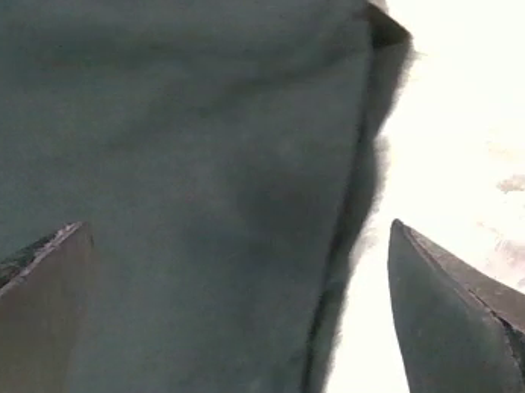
**Please say whether the black cloth located at (22, 67) lies to the right of the robot's hand.**
no

**What is the distance between the camera and the black cloth located at (22, 67)? Give it in inches. Round it. Number only.**
9

